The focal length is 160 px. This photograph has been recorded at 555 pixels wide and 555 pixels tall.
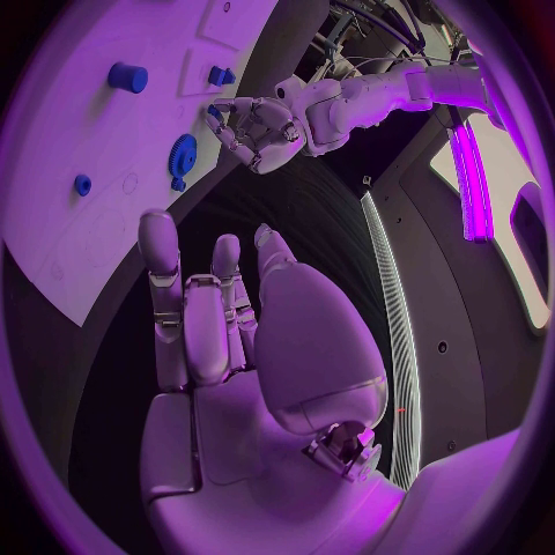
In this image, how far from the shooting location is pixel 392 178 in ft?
5.996

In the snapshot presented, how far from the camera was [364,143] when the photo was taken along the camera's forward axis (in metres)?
1.871

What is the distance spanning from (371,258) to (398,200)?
85.5 centimetres

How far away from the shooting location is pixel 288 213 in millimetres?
1036

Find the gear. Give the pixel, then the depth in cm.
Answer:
(182, 152), 18.3 cm

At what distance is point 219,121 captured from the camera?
18.5 centimetres

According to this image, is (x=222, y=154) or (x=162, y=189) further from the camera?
(x=222, y=154)

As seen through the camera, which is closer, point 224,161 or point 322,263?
point 224,161

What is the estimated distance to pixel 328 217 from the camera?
1.378m

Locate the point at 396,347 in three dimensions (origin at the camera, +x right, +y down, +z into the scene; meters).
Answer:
(1.192, 0.550, 1.171)

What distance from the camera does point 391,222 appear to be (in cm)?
167.8

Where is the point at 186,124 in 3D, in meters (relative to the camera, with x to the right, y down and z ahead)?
(-0.130, -0.183, 0.168)

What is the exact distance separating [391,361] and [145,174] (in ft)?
5.880

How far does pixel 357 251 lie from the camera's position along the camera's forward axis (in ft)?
4.827

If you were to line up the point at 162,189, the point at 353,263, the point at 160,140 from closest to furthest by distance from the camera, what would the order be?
the point at 160,140 < the point at 162,189 < the point at 353,263

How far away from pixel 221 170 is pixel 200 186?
4.20 inches

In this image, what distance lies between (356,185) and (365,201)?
277 mm

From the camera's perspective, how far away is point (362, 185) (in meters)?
2.269
